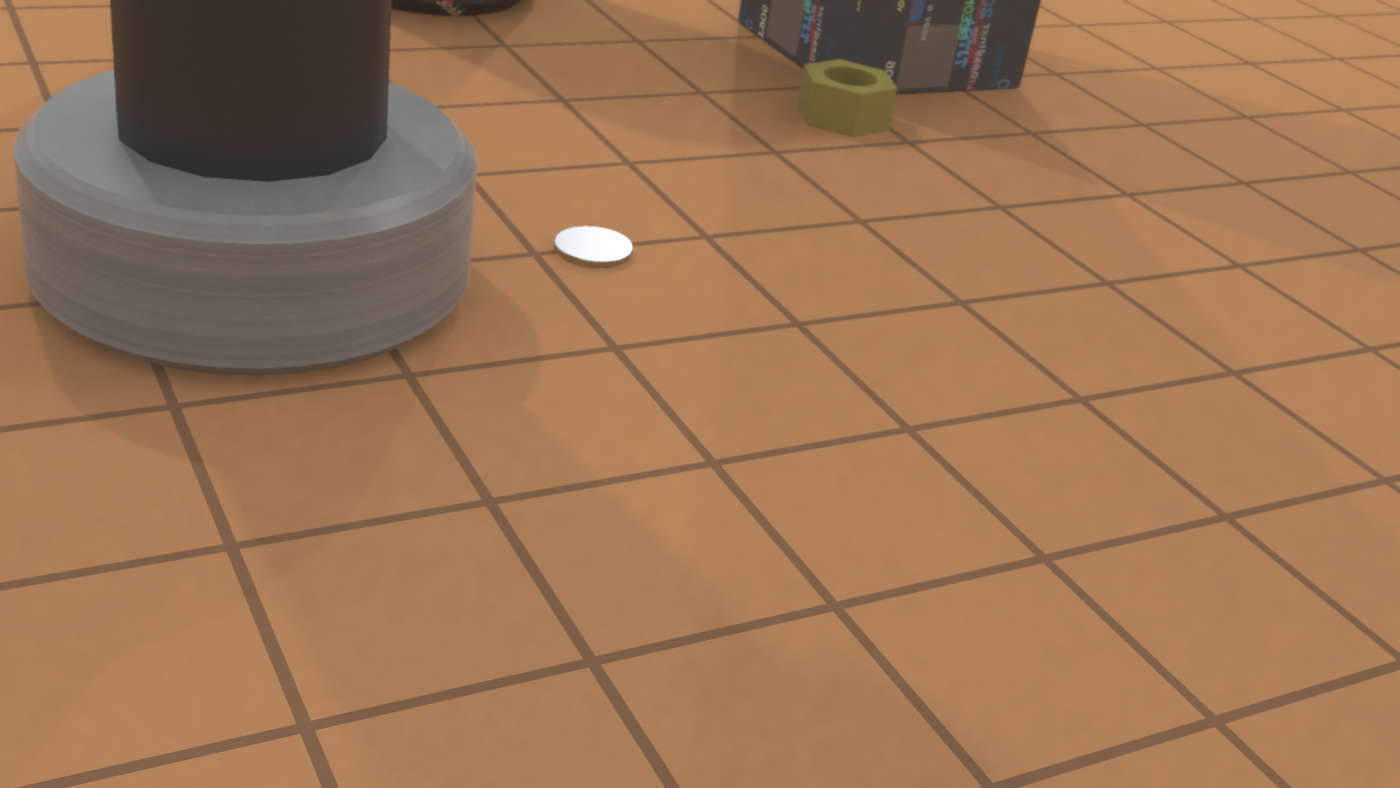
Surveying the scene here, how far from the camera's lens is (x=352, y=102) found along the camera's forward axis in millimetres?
317

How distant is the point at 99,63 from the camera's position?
446 mm

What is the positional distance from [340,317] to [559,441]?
50 millimetres

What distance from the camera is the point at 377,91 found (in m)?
0.325

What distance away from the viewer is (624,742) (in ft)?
0.793

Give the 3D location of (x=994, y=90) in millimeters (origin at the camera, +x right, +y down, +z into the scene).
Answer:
(98, -101, 528)

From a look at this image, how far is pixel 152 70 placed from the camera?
0.303 m

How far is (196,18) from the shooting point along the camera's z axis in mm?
295

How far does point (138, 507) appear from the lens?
0.275m

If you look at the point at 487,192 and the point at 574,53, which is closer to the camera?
the point at 487,192

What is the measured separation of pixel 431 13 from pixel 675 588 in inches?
11.82

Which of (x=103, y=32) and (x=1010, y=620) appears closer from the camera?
(x=1010, y=620)

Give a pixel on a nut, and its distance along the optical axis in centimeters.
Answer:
[846, 97], 46.9 centimeters

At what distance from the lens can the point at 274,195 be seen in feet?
1.010

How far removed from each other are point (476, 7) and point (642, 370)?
0.225m

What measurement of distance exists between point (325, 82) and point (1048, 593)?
168 mm

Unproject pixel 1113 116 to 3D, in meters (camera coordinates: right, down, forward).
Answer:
(0.135, -0.091, 0.522)

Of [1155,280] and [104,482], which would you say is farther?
[1155,280]
